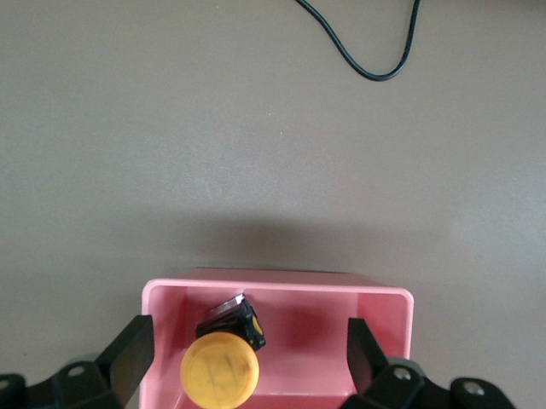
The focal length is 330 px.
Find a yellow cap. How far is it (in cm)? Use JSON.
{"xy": [218, 370], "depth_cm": 16.0}
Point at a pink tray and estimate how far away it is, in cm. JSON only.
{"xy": [304, 308], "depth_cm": 24.4}
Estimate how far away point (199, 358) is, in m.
0.16
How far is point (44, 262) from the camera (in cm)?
23.3
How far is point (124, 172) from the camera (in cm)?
23.6
